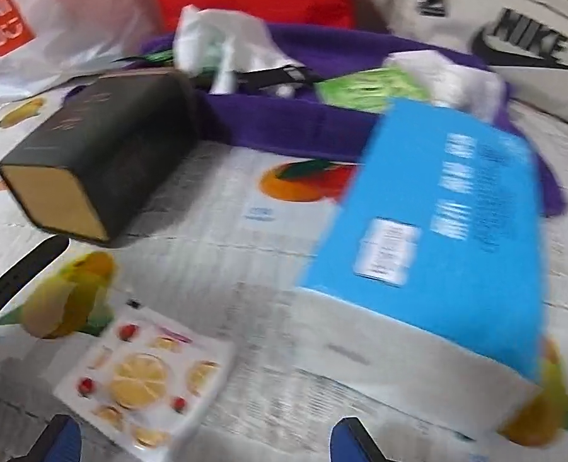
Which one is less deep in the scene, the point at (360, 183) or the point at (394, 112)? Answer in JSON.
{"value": "point at (360, 183)"}
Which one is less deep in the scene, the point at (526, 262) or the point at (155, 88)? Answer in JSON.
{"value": "point at (526, 262)"}
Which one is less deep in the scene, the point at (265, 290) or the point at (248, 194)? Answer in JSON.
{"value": "point at (265, 290)"}
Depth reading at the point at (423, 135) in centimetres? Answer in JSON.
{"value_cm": 17.9}
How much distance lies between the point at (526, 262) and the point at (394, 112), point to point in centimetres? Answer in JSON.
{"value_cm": 11.0}
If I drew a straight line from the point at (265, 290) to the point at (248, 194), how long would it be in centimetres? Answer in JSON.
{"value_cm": 7.5}
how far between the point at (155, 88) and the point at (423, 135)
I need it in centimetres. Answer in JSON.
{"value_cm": 16.0}
